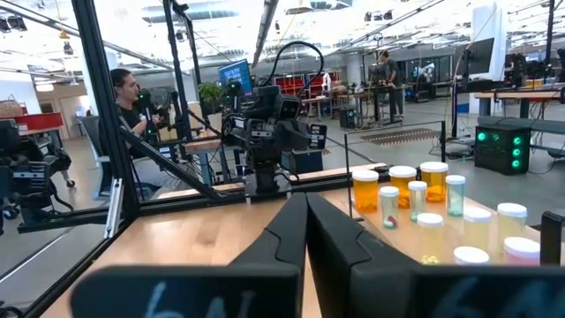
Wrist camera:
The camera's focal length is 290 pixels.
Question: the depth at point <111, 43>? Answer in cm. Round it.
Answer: 405 centimetres

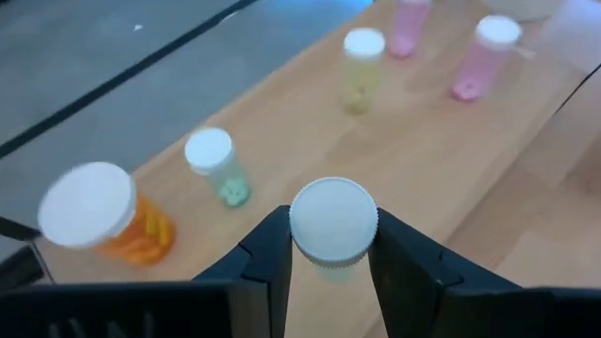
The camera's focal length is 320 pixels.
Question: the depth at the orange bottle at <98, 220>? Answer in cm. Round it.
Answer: 16 centimetres

